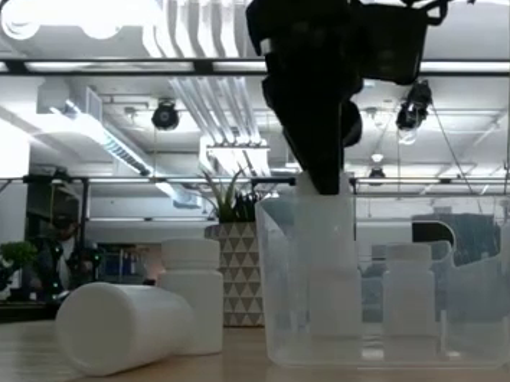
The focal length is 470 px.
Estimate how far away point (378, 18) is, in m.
0.316
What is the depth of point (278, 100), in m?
0.298
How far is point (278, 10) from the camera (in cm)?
24.7
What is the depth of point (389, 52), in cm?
32.6
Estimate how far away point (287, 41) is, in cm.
31.8
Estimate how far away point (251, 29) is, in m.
0.249
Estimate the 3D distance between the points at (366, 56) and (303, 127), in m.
0.082
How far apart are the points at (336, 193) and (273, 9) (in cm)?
13.1
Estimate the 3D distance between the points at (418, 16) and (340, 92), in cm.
8.0
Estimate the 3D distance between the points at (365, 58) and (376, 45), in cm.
1.9
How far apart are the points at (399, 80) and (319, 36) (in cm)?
7.5
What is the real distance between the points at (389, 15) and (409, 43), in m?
0.025
